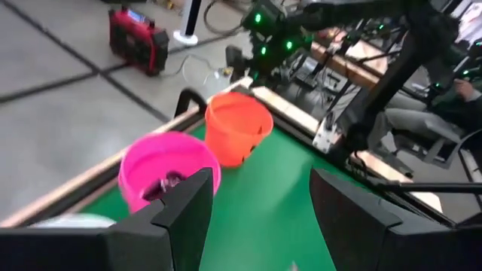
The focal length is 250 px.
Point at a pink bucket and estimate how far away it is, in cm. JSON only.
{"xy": [163, 172], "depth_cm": 45.1}
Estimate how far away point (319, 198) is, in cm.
9.6
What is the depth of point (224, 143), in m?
0.491
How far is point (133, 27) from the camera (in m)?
1.904
